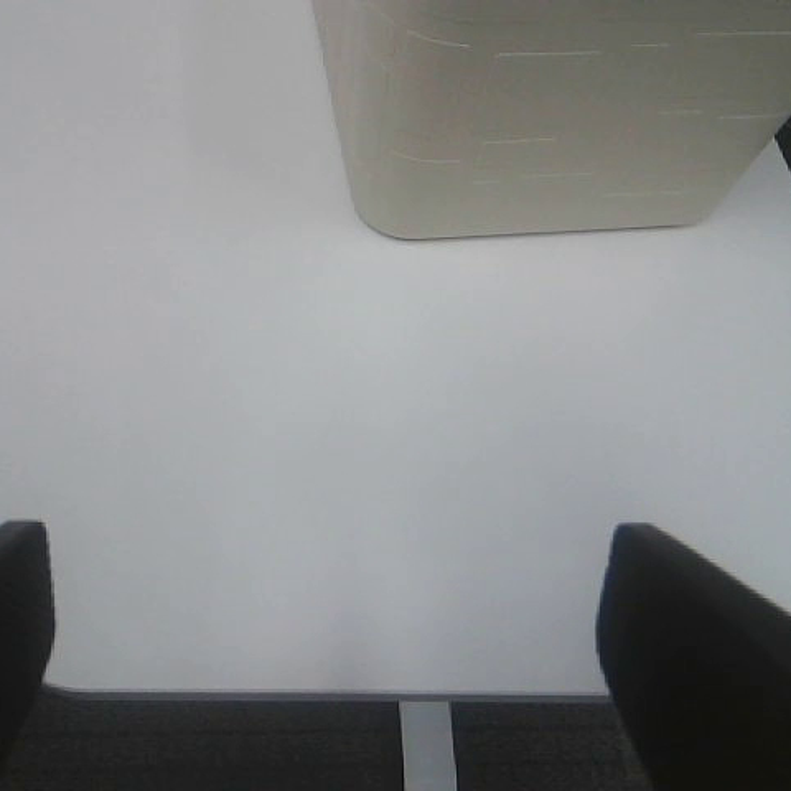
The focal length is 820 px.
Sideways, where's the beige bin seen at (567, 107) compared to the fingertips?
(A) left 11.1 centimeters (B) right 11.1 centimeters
(B) right 11.1 centimeters
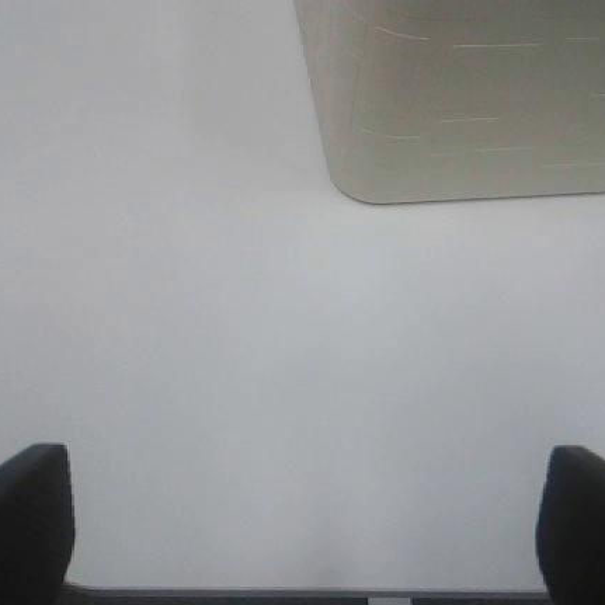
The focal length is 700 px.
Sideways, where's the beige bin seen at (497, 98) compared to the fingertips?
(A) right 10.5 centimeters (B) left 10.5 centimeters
(A) right 10.5 centimeters
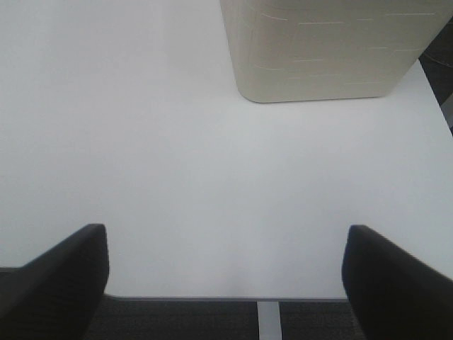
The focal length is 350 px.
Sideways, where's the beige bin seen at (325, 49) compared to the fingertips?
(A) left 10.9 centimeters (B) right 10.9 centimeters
(B) right 10.9 centimeters
